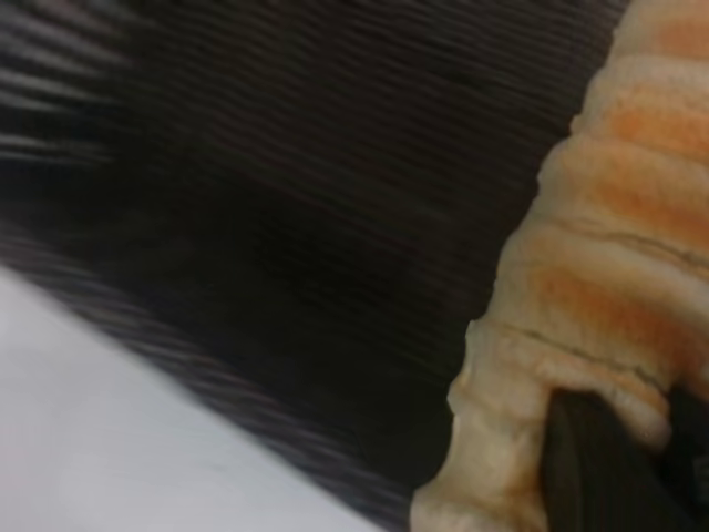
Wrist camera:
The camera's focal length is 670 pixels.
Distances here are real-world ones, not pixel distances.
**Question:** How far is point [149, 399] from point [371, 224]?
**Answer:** I get 137 mm.

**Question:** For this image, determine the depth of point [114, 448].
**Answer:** Point [114, 448] sits about 329 mm away.

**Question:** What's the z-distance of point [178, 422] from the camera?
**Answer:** Around 322 mm.

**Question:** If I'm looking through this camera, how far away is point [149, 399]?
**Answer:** It's about 326 mm away.

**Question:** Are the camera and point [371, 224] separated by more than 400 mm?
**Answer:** Nope.

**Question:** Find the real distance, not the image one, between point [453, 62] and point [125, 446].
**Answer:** Estimated: 237 mm.

